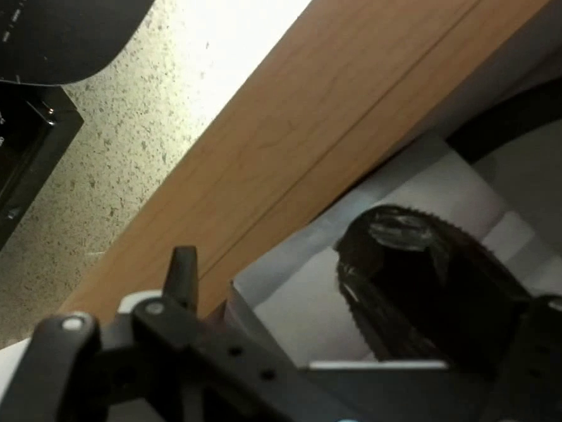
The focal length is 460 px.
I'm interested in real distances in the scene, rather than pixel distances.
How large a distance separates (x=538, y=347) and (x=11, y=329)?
0.87m

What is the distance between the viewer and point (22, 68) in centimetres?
50.7

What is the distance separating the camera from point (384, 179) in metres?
0.20

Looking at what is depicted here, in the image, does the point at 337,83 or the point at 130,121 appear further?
the point at 130,121

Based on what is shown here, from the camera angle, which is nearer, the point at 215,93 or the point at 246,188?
the point at 246,188

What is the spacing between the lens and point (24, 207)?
0.61 metres

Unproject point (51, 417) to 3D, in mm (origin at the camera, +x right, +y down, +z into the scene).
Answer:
(-40, 36, 77)

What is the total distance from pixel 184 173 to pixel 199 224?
0.03m

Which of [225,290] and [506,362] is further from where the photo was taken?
[225,290]

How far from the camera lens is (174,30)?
55.6 centimetres

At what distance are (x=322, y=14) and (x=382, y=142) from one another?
5.6 centimetres

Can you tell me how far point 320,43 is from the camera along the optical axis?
19.1 centimetres

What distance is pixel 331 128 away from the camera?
0.20m

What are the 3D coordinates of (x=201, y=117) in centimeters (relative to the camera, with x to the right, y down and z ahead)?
(-9.8, -11.6, 56.7)

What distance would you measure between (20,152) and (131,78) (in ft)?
0.54

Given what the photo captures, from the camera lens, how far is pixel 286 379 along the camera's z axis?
84mm

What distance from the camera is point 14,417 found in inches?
3.02

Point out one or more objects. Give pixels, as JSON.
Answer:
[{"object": "box", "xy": [312, 305]}]
